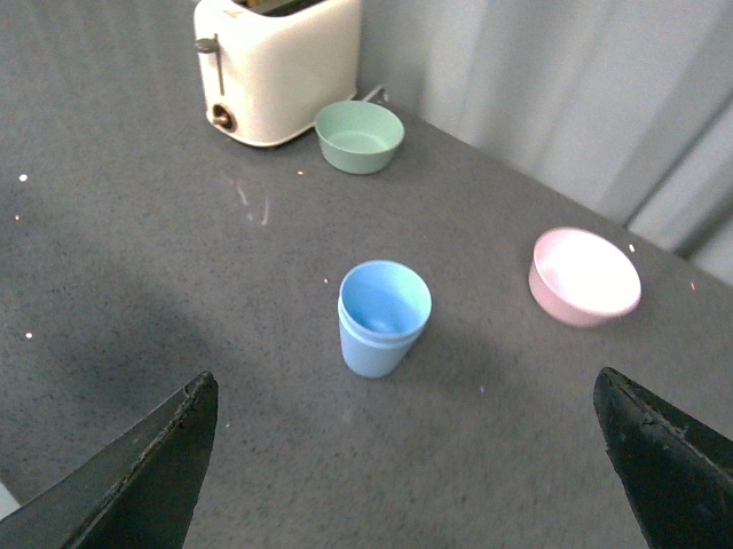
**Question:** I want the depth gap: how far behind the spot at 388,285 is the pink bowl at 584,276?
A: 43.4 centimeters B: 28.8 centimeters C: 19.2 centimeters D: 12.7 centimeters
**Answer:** D

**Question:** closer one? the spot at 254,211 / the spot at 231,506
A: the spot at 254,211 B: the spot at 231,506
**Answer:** B

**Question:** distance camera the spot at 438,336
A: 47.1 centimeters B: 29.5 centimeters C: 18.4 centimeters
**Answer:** A

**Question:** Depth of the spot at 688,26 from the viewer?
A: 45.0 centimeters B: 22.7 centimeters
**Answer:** A

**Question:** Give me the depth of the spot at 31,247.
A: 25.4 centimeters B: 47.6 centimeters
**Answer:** B

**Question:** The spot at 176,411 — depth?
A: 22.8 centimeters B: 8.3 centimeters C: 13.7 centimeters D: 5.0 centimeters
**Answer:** B

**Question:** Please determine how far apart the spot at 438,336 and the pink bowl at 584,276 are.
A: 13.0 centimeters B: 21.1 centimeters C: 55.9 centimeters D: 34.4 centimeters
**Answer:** B

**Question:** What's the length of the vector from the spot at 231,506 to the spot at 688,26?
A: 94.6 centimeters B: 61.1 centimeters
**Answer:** B

